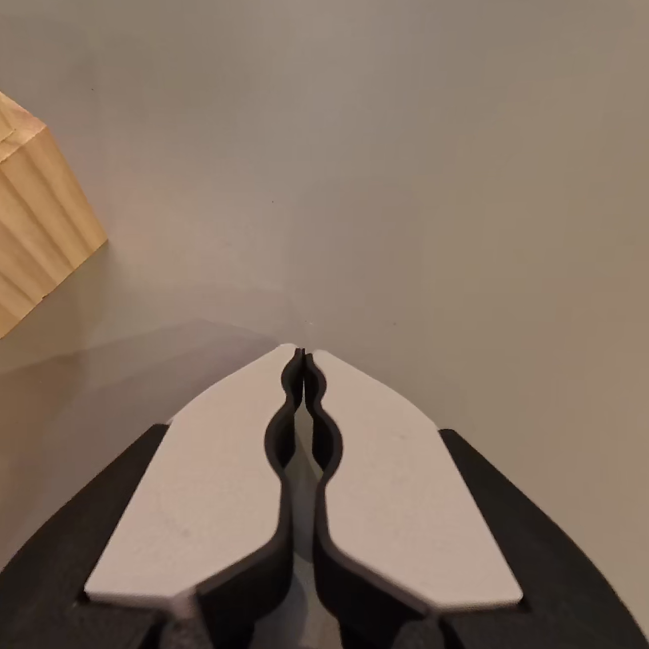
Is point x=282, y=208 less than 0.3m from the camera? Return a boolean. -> True
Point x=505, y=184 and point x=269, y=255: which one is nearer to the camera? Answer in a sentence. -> Point x=269, y=255 is nearer.
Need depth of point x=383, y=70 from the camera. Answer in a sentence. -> I'd estimate 0.220m.
